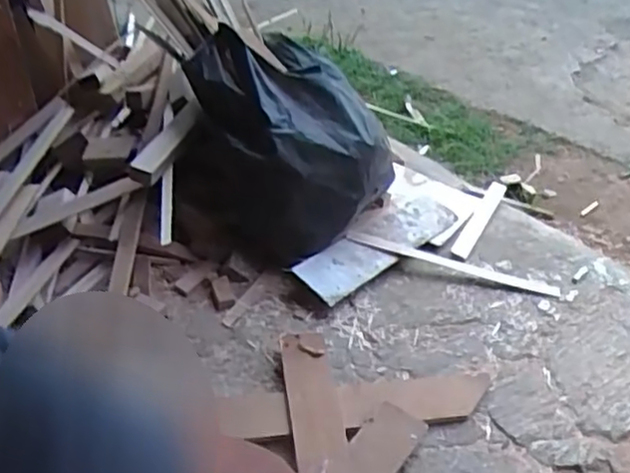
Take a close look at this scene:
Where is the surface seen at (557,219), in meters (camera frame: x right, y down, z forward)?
(0.502, -0.036, 1.384)

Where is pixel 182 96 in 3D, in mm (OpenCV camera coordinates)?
(-215, -228, 1090)

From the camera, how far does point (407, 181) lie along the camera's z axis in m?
1.215

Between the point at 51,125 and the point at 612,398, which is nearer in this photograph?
the point at 612,398

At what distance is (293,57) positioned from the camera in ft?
3.486

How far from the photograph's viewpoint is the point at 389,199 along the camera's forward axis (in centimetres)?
115.3

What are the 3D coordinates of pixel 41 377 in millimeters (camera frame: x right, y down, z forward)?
(-138, 71, 338)

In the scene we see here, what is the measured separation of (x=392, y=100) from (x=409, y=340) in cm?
97.9

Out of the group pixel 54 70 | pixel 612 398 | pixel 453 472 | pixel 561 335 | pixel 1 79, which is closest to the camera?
pixel 453 472

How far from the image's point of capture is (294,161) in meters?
0.935

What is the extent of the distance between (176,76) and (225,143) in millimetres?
233

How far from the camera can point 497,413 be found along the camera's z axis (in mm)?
838

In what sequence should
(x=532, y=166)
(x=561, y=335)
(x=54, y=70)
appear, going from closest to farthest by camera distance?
(x=561, y=335), (x=54, y=70), (x=532, y=166)

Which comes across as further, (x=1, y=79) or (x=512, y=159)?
(x=512, y=159)

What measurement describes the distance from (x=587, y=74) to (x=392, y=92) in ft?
2.144

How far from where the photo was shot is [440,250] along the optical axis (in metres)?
1.078

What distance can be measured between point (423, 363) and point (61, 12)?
2.947 ft

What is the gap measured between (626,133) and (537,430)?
1119 millimetres

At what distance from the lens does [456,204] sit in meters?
1.182

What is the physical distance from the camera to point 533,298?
1009mm

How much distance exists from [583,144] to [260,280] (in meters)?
0.988

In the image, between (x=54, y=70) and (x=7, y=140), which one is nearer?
(x=7, y=140)

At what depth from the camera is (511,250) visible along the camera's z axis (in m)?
1.106
